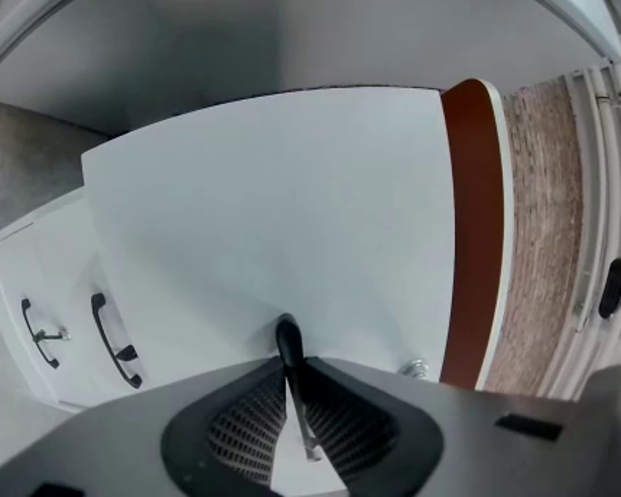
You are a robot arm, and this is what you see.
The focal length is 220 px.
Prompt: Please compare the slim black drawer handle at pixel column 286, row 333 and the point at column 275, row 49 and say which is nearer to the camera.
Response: The slim black drawer handle at pixel column 286, row 333.

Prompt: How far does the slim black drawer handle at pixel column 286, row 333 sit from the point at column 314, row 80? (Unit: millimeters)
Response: It comes to 682 mm.

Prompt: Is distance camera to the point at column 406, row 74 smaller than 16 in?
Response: No.

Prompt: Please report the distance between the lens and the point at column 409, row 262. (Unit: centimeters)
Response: It's 11.9 cm away.

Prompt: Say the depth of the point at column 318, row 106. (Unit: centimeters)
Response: 10.2 cm.

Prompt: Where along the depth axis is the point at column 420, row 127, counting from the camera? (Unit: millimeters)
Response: I'd say 112 mm.

